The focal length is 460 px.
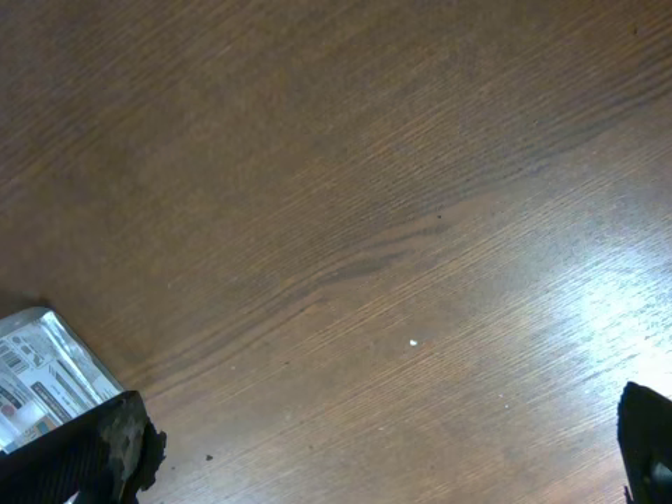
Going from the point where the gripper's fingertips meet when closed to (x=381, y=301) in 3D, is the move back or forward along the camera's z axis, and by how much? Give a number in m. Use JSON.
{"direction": "forward", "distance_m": 0.219}

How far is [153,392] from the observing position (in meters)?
0.344

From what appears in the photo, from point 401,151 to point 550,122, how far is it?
9.6 cm

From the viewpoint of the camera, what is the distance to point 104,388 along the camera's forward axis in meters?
0.342

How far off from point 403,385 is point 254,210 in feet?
0.535

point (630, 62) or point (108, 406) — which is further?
point (630, 62)

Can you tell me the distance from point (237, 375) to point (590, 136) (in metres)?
0.290

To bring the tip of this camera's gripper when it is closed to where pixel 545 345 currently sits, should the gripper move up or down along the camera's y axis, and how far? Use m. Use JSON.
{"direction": "down", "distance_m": 0.031}

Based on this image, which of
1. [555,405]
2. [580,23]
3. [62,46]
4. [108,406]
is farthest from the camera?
[555,405]

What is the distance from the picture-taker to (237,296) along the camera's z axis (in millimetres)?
321

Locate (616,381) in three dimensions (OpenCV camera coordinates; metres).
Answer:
(0.203, 0.094, 0.314)

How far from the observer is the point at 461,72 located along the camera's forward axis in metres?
0.275

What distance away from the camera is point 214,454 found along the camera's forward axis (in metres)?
0.353

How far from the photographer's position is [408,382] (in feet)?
1.071

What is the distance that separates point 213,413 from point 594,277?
290mm

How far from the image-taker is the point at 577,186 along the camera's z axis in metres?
0.284

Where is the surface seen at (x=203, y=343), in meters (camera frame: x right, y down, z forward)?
(-0.094, 0.066, 0.331)

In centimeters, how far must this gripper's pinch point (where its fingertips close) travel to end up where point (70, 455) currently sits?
5.2

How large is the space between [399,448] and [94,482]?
29.2cm

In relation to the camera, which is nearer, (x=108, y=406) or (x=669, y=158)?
(x=108, y=406)

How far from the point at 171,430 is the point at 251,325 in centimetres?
10.8

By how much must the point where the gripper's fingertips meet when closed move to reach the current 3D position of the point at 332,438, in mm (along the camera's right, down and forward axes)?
(-8, 106, 247)

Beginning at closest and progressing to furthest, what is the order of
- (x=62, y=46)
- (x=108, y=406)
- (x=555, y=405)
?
(x=108, y=406) < (x=62, y=46) < (x=555, y=405)

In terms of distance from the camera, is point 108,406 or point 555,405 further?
point 555,405

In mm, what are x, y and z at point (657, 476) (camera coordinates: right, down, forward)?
(55, 39, 74)

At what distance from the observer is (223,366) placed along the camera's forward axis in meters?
0.335

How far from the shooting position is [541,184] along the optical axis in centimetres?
28.6
